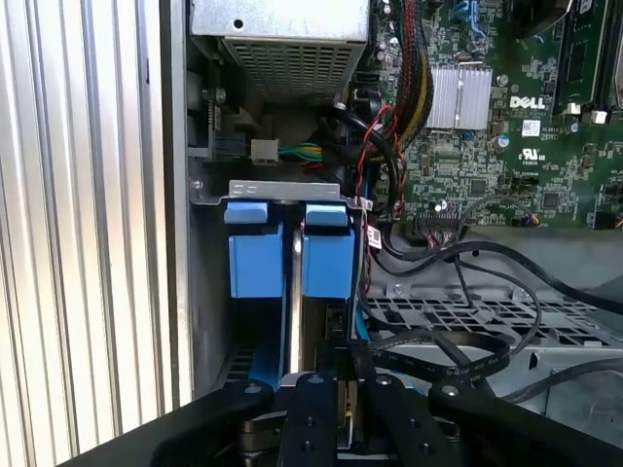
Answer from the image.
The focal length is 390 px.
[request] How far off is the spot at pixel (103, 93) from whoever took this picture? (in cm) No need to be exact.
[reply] Its depth is about 29 centimetres.
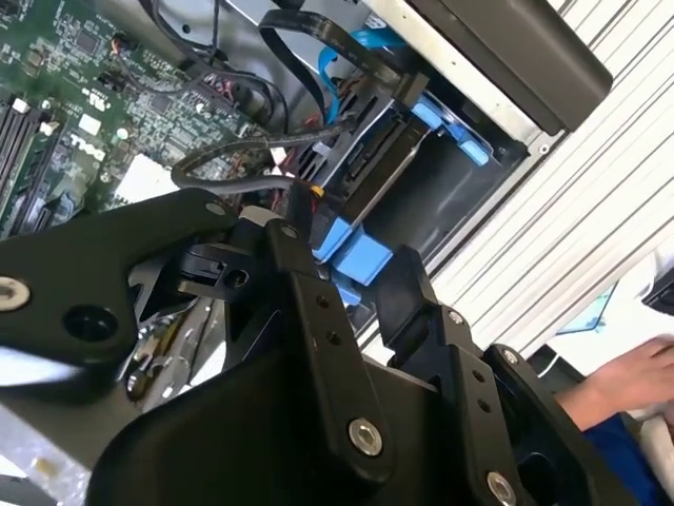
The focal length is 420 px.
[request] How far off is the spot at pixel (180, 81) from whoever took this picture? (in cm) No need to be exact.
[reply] Its depth is about 31 centimetres.
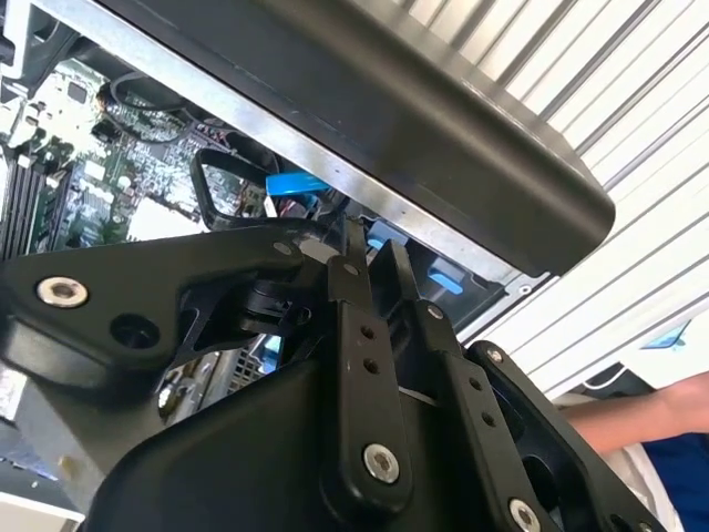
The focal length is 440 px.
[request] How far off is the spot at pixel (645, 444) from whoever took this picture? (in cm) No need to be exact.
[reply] Its depth is about 74 centimetres.
